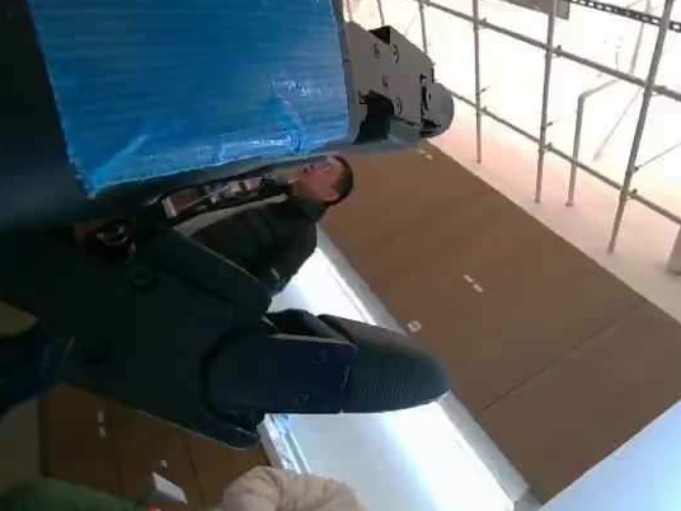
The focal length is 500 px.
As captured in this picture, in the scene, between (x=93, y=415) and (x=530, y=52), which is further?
(x=530, y=52)

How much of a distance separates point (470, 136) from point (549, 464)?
256.1 centimetres

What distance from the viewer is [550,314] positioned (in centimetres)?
195.8

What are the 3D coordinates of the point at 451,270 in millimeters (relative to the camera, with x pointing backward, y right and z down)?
(-2254, 506, 65)

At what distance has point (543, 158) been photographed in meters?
3.189

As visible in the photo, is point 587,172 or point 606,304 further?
point 587,172

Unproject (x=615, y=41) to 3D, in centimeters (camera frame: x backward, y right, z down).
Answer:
(-259.9, 149.6, -116.4)

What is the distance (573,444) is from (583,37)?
7.470 feet

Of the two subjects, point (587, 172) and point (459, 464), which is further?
point (587, 172)

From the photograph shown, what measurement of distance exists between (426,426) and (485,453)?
10.36 inches

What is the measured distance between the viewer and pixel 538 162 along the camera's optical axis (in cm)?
322.9

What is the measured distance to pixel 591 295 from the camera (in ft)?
6.456

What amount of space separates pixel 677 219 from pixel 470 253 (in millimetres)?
1186

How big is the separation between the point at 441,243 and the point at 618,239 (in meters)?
1.142

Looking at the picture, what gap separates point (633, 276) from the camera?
257.8 cm

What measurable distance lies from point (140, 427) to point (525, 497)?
1.512 m

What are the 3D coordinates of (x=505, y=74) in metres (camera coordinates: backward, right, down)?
(-3.337, 1.132, -1.245)

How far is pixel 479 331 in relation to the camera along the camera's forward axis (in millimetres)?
1988

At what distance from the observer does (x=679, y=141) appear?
102.38 inches

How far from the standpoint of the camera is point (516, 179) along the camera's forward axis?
3.296 m

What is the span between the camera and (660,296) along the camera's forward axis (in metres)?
2.457
